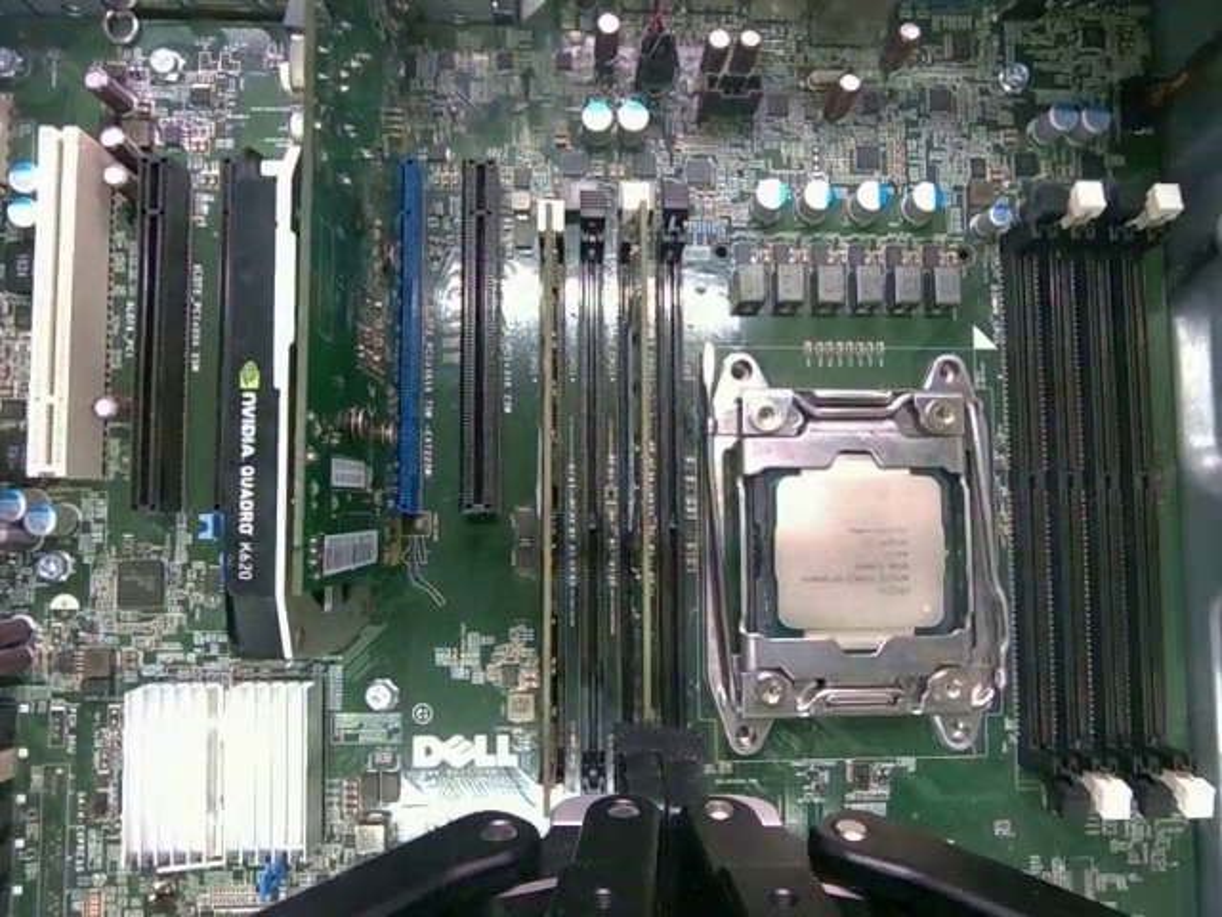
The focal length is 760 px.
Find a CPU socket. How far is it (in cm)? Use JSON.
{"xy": [860, 554], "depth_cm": 19.0}
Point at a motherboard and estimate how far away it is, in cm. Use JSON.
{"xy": [442, 115], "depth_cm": 20.1}
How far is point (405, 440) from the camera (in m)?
0.188
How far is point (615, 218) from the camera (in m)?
0.198
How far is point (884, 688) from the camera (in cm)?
19.1
